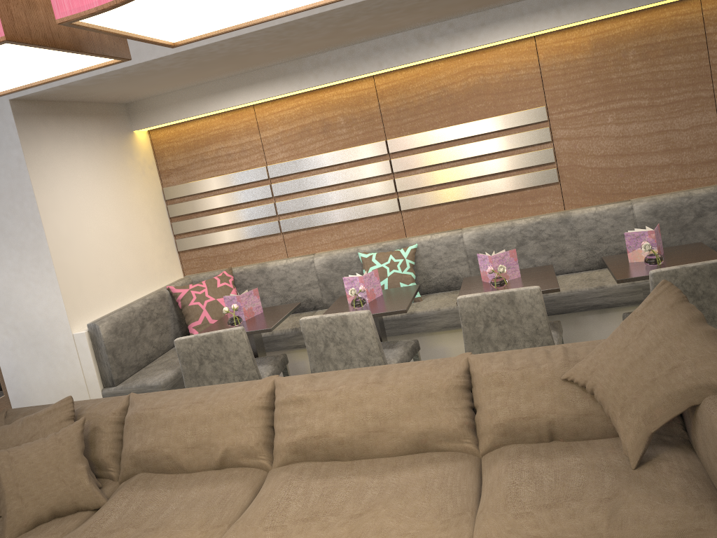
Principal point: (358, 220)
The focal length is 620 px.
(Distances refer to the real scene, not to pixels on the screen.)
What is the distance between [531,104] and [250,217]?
2131 mm

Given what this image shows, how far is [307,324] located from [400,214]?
152 cm

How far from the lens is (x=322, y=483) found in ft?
7.08

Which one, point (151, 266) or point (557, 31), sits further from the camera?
point (151, 266)

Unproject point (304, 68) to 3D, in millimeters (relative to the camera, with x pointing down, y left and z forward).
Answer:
(-1015, 358, 4135)

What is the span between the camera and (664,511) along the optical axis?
1647mm

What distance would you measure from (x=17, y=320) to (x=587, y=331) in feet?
11.1

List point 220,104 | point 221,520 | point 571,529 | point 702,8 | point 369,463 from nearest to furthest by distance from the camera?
point 571,529
point 221,520
point 369,463
point 702,8
point 220,104

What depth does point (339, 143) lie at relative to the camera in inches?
171

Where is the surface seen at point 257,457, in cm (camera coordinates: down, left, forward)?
(91, 39, 238)

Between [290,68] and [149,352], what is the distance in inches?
81.5

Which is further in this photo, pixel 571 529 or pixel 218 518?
pixel 218 518

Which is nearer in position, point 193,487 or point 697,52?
point 193,487

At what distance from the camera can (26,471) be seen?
2.32 meters

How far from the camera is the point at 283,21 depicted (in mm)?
3000

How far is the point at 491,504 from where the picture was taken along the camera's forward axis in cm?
184

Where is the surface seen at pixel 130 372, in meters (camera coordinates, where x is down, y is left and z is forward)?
(0.92, 1.38, 3.74)

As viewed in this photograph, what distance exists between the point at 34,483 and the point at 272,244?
2.49 metres

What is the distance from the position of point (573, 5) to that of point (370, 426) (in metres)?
2.78

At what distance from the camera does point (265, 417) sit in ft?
8.00

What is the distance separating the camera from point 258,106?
445 cm

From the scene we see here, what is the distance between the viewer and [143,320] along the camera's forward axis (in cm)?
395

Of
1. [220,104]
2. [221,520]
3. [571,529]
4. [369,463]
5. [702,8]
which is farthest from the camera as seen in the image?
[220,104]
